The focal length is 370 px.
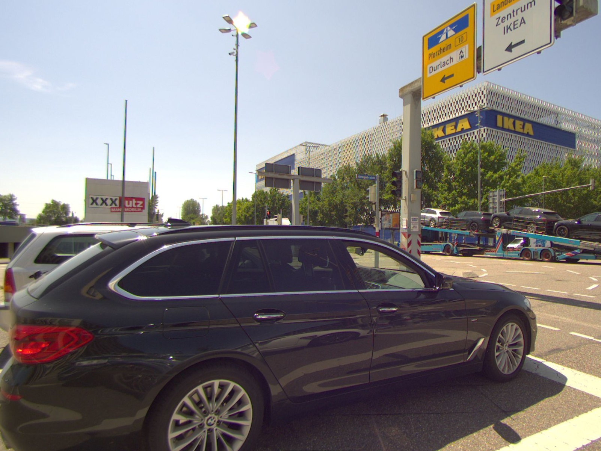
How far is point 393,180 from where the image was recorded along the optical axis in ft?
36.3

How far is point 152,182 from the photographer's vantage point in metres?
53.4

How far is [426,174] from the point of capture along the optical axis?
193 ft

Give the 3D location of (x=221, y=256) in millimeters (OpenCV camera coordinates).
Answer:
(-526, 204, 2519)

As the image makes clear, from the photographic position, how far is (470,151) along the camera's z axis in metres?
53.5

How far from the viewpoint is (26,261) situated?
4356mm

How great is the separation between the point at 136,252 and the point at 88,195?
1406 inches

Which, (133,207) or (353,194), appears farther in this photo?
(353,194)

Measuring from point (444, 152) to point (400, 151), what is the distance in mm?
51610

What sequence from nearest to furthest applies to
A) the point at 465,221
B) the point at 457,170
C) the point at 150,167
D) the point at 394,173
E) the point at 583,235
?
the point at 394,173 → the point at 583,235 → the point at 465,221 → the point at 150,167 → the point at 457,170

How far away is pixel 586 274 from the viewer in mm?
12366

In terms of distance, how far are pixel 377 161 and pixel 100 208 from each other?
176ft

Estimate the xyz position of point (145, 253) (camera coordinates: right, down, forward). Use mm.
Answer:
(-930, 164, 2278)

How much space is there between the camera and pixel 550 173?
1956 inches

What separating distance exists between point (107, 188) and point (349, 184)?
1957 inches

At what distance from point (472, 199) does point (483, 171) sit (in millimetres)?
6042

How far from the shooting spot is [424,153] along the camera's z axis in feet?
200

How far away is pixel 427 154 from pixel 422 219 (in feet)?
106

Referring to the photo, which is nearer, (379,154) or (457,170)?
(457,170)

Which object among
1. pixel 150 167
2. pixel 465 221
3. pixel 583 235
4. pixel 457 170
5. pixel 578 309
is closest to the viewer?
pixel 578 309

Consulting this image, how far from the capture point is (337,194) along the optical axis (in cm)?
7955

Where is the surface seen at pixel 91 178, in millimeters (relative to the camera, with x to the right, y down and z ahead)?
(-18233, -3927, 33508)

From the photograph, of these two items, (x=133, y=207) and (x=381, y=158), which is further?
(x=381, y=158)
